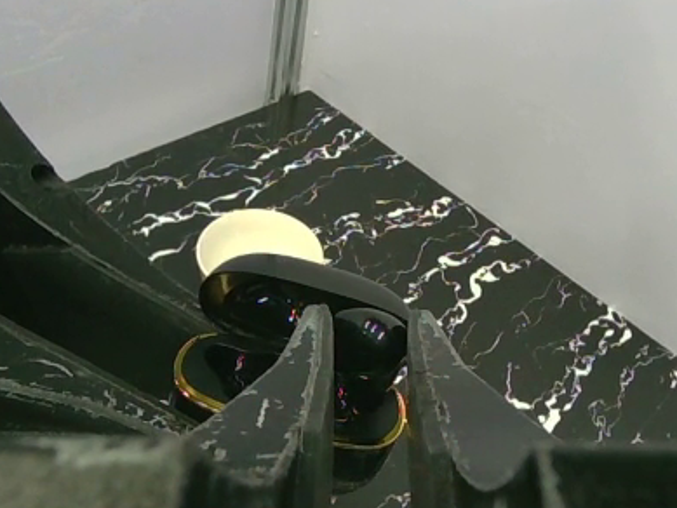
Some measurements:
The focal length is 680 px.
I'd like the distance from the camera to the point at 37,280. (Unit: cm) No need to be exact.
17cm.

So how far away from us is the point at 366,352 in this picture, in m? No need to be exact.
0.15m.

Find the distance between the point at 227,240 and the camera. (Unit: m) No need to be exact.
0.65m.

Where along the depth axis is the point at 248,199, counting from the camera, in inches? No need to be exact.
30in.

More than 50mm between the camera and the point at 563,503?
No.

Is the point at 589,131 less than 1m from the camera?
Yes.

